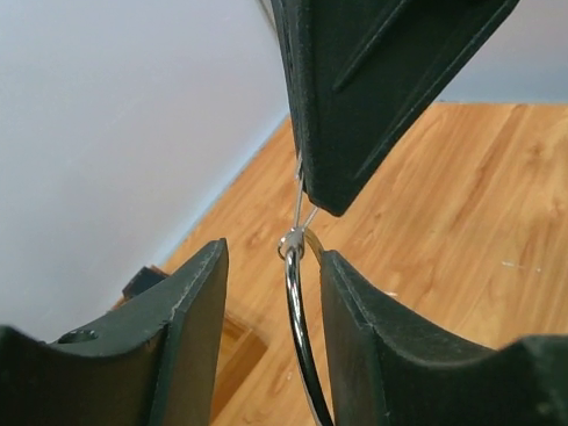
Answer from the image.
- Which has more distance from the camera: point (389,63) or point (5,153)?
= point (5,153)
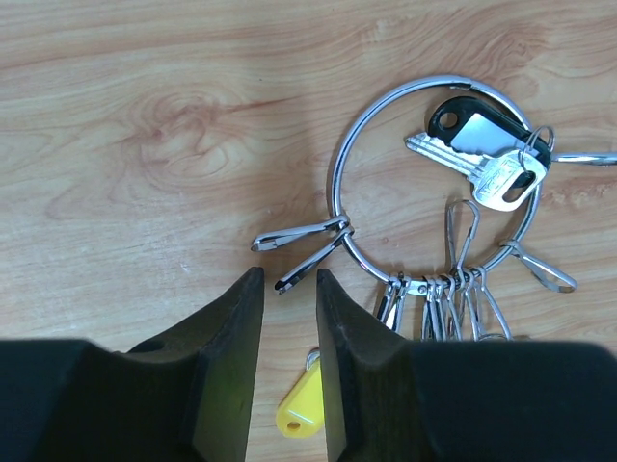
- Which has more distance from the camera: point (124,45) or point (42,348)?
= point (124,45)
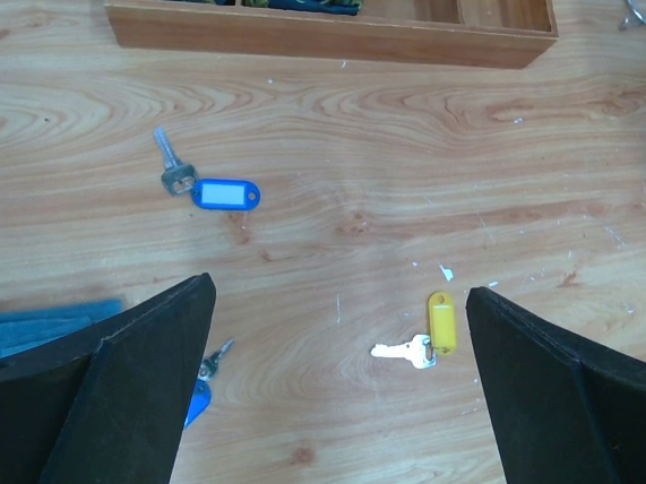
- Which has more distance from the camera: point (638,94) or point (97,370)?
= point (638,94)
